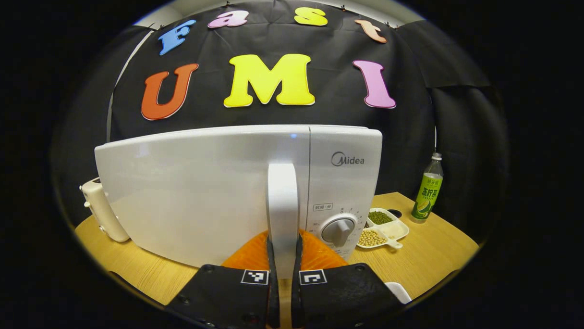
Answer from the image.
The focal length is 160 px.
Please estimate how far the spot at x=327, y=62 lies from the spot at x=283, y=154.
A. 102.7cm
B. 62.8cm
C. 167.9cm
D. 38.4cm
B
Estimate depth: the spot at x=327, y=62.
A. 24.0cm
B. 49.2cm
B
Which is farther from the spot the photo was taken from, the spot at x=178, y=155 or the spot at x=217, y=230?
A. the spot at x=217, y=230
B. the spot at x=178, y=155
A
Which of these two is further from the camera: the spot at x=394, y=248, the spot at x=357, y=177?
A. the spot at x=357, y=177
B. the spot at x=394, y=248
B
